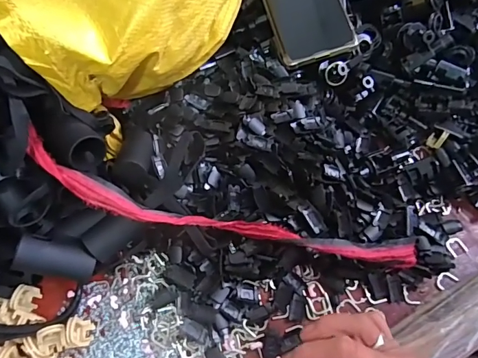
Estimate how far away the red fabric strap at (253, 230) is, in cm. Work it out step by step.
Endpoints: (27, 151), (407, 268)
Actual span ≈ 34.2 cm
Span in pixels = √((407 - 27)² + (268 - 151)²) = 398 px
Focal length ≈ 410 px
Depth = focal length × actual span / span in pixels = 410 × 34.2 / 398 = 35.2 cm
